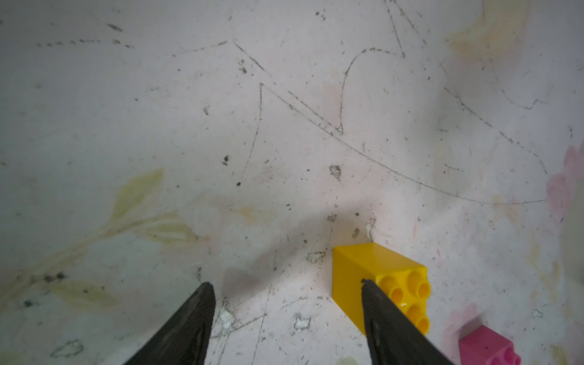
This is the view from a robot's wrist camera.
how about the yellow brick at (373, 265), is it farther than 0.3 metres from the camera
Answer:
no
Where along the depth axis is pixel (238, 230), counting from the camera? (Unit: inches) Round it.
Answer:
4 inches or so.
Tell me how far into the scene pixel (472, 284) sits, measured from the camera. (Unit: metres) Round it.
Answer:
About 0.17 metres.
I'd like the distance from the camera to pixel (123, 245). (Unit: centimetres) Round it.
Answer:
I'd estimate 10 centimetres.
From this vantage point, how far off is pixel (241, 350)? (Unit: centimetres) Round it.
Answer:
Pixel (241, 350) sits about 11 centimetres away.
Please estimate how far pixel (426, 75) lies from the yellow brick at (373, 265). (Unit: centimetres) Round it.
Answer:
Straight line: 13 centimetres.
